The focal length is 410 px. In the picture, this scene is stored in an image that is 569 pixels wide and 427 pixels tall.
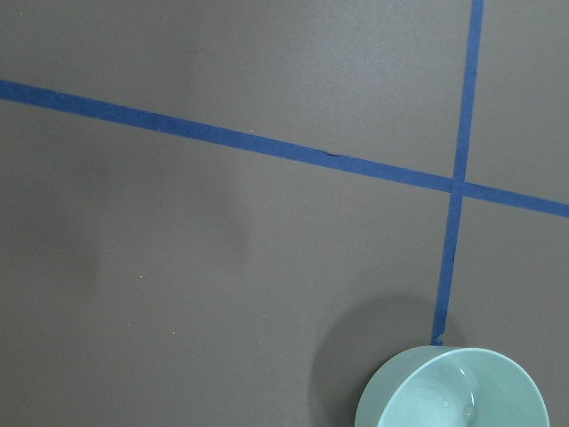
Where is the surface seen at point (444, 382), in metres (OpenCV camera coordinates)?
(0.106, 0.111, 0.274)

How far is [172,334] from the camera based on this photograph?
237mm

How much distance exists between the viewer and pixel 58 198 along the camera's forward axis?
223mm

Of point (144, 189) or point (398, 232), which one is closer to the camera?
point (144, 189)

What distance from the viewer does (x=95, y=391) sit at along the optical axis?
0.744 feet

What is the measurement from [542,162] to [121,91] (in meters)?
0.292

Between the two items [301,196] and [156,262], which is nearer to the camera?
[156,262]

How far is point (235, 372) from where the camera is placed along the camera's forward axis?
0.246 meters

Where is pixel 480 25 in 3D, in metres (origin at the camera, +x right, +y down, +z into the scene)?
(0.138, -0.134, 0.290)

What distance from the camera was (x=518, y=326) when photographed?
0.297 meters

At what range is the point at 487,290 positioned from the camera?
11.44 inches

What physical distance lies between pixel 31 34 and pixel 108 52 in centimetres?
3.9

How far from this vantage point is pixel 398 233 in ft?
0.898

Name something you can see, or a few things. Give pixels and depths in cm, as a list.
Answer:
- bowl [454,390]: 27.6 cm

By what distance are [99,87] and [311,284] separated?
0.550ft

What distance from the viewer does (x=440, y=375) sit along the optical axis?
0.273m

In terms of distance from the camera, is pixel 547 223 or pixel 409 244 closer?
pixel 409 244

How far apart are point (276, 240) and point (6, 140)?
0.511 ft
